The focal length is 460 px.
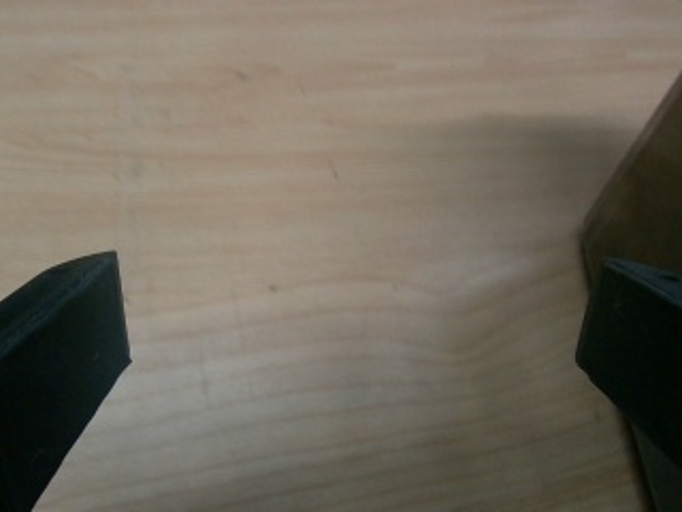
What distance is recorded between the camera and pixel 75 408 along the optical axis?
72 millimetres

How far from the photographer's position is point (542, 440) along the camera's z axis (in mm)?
160

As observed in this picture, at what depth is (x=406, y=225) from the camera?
0.209 meters

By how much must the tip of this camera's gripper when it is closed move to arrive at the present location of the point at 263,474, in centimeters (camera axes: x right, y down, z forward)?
(-2.6, 5.9, 2.6)

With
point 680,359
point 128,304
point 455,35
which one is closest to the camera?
point 680,359

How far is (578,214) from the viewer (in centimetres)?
23.0

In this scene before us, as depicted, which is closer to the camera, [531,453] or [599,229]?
[531,453]

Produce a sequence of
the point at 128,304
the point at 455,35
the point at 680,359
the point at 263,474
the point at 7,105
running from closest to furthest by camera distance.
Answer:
the point at 680,359, the point at 263,474, the point at 128,304, the point at 7,105, the point at 455,35

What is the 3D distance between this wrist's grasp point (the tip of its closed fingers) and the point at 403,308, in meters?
0.073

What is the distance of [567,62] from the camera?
32.2 cm

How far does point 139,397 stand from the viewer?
0.480ft

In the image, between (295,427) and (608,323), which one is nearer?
(608,323)

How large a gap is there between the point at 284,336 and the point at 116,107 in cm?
15.5

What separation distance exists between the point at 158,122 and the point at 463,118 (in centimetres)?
16.5

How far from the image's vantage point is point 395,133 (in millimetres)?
248

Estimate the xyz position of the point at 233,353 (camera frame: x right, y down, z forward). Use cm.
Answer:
(-3.8, 3.4, 16.1)

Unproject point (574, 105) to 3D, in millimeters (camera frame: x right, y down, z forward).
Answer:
(141, -91, 289)

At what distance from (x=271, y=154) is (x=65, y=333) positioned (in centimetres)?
16.7

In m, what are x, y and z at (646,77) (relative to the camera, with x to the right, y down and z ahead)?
(0.204, -0.120, 0.323)

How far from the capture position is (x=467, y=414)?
16.1cm

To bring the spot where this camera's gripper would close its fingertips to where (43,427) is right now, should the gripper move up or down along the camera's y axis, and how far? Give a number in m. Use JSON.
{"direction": "down", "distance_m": 0.017}

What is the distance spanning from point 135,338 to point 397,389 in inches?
3.69

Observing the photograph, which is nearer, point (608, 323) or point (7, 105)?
point (608, 323)

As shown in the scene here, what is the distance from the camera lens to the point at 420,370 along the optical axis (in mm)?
168

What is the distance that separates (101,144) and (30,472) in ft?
0.615

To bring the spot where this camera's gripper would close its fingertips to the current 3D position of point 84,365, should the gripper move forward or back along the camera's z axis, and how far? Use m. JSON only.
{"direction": "back", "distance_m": 0.040}

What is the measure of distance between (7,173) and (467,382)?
21.0cm
